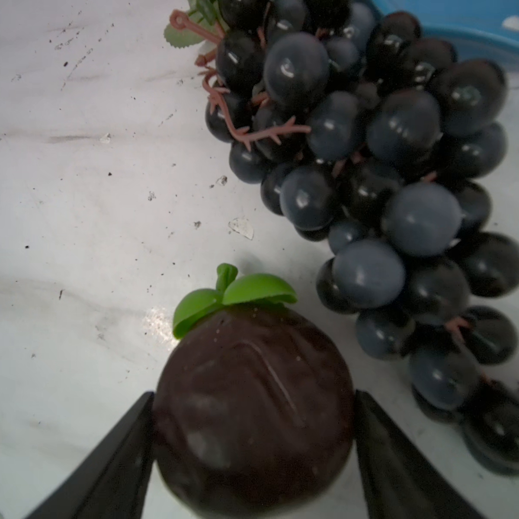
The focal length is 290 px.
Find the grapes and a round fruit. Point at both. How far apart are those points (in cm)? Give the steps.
Grapes: pixel (380, 189), depth: about 8.3 cm
Round fruit: pixel (253, 413), depth: about 6.7 cm
Gap across the image: about 6.3 cm
Depth gap = 8.3 - 6.7 = 1.6 cm
Total distance = sqrt(gap across the image^2 + depth gap^2) = sqrt(6.3^2 + 1.6^2) = 6.5 cm
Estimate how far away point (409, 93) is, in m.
0.076
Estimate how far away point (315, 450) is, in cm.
6.7
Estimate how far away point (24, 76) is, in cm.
18.4
